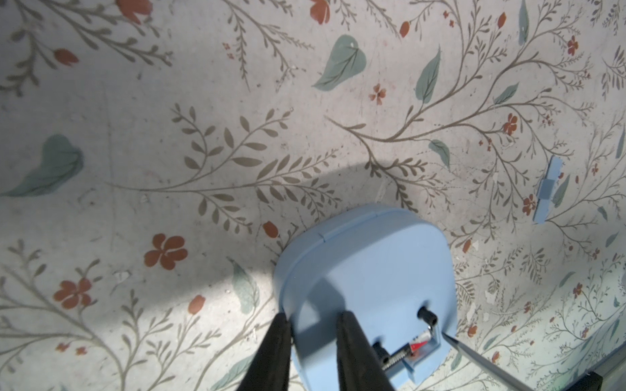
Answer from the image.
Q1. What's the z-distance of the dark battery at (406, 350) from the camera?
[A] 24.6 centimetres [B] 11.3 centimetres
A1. B

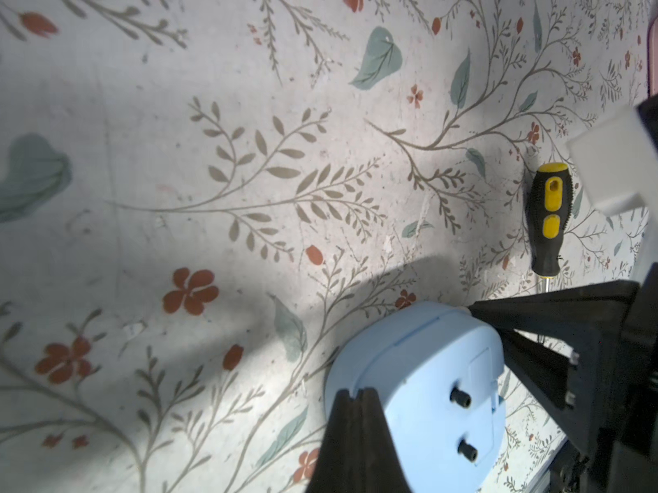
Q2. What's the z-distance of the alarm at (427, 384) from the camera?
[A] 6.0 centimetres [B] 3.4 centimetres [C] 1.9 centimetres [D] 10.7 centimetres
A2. D

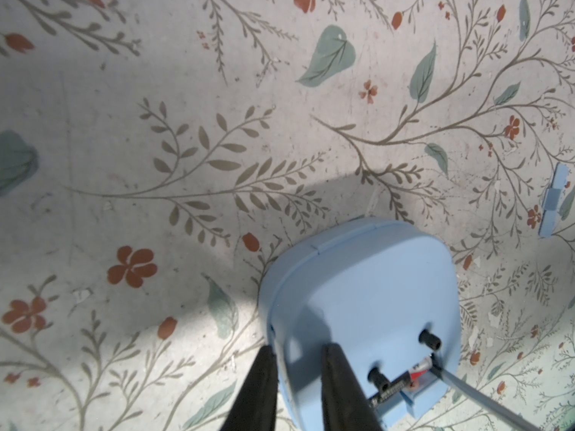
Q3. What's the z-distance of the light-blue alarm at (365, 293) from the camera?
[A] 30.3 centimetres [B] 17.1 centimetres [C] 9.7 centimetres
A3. C

